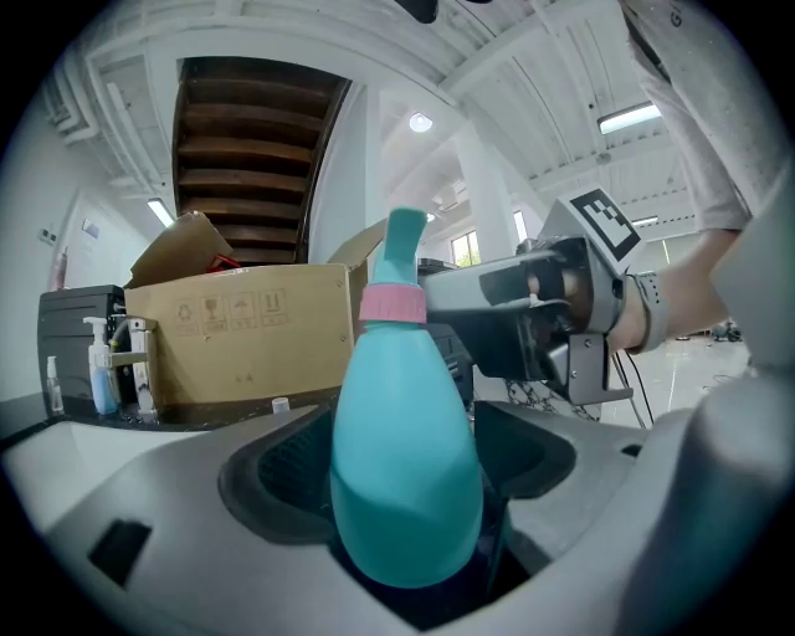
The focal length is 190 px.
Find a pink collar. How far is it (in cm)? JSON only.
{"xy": [390, 303], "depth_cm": 7.6}
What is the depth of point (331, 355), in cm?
40.0
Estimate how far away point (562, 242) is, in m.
0.092
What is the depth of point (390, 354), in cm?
7.2
